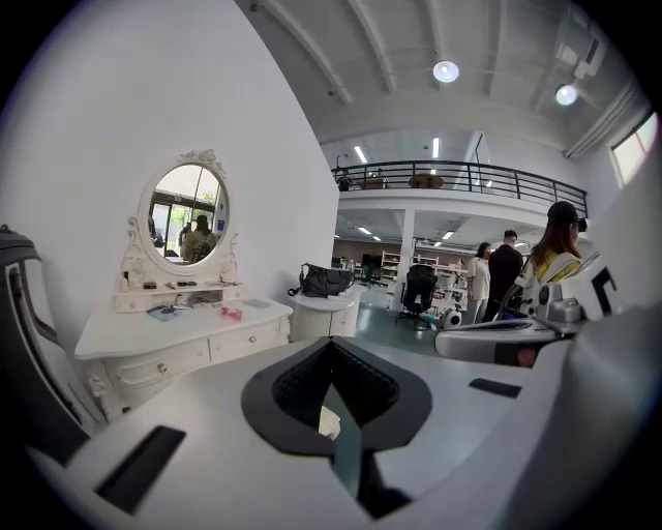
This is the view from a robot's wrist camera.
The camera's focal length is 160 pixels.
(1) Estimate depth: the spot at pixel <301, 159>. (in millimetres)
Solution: ~1327 millimetres
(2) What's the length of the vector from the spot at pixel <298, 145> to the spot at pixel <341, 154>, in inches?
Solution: ~195.3 inches
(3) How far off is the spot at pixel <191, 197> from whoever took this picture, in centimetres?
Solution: ~65.0 centimetres
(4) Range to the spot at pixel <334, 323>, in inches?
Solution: ~43.6 inches
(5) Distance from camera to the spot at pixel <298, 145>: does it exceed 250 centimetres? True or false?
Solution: False
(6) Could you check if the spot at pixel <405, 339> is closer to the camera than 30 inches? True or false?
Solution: False
